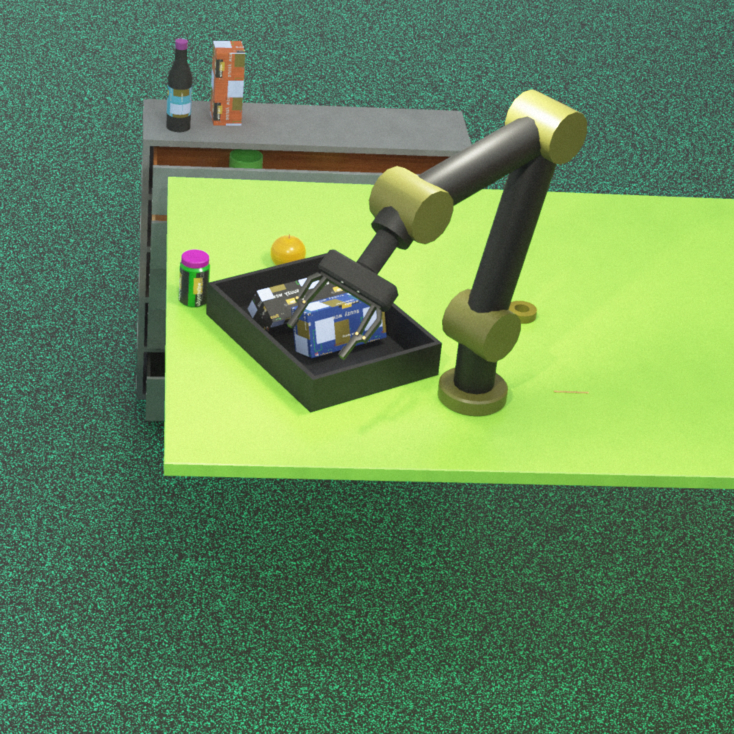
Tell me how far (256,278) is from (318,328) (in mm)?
237

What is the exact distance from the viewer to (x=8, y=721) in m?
4.335

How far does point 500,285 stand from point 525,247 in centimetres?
8.5

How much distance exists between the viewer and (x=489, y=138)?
144.67 inches

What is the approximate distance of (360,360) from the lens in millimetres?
4050

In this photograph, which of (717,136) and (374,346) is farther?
(717,136)

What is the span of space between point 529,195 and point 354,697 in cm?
132.0

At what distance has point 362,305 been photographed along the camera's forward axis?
4.050 meters

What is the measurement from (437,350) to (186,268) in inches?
21.54

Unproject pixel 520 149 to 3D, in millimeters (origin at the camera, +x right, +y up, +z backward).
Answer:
(277, 392, -3674)

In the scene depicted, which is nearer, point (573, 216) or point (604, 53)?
point (573, 216)

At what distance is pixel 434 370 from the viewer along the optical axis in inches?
158.32

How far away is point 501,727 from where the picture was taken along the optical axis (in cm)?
444.8

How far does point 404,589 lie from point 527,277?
876 millimetres

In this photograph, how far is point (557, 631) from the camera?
4.740 meters

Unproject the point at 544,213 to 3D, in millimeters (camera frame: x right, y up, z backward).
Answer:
(406, 351, -4653)

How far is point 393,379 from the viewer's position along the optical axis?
3.968m

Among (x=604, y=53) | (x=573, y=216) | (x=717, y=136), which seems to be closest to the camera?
(x=573, y=216)

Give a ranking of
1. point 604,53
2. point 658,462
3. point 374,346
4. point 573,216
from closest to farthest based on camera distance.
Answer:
point 658,462, point 374,346, point 573,216, point 604,53

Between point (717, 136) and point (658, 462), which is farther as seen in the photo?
point (717, 136)

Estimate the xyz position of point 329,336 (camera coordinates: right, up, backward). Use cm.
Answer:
(-7.3, 6.0, -402.3)

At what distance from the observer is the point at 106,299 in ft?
19.107

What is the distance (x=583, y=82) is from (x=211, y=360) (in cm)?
367.5
